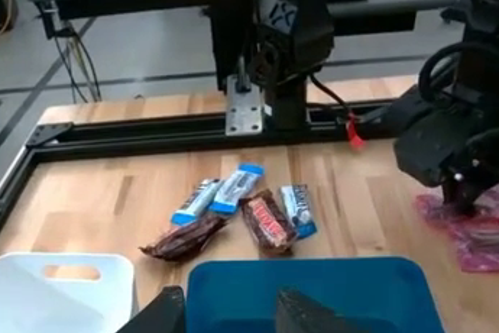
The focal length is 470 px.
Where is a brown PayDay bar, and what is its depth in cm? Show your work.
Position in the image: (265, 219)
Edge pixels: (252, 233), (285, 215)
Span in the image = sqrt((285 - 252)^2 + (233 - 215)^2) = 38 px
Actual span ≈ 4.1 cm
Depth = focal length * actual span / span in the image = 470 * 4.1 / 38 = 50.7 cm
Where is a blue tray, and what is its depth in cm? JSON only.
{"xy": [375, 291], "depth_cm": 39.4}
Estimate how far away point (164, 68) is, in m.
3.060
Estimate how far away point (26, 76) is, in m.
3.337
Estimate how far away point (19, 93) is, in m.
3.126
